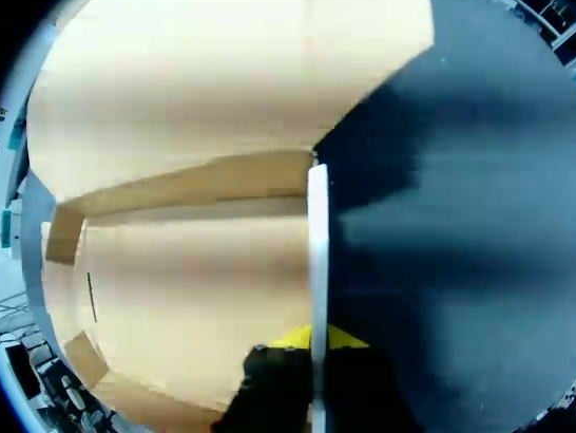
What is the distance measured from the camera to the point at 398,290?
96mm

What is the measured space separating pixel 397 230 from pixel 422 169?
0.04m

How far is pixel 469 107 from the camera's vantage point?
0.324 feet

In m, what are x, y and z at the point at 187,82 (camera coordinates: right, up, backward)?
(-0.078, 0.101, -0.132)

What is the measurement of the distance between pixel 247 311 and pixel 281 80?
13.3cm

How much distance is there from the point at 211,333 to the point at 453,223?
148 mm

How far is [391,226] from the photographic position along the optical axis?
3.95 inches

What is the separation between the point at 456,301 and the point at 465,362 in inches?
1.92

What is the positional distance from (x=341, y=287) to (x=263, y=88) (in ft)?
0.40

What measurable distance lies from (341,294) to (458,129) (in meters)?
0.12

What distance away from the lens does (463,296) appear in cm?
8.8

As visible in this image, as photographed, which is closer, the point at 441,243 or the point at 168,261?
the point at 441,243

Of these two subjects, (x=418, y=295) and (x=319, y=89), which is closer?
(x=418, y=295)

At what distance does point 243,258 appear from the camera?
11.0cm

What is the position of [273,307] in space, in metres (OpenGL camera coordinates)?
(-0.008, -0.045, -0.104)

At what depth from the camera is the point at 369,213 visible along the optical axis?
10.3 centimetres

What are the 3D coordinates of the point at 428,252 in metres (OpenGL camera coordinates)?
(0.072, -0.017, -0.095)

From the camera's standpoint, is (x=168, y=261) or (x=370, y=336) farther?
(x=168, y=261)

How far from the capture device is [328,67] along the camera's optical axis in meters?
0.12

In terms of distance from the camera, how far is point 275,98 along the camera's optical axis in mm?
118

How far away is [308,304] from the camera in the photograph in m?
0.10
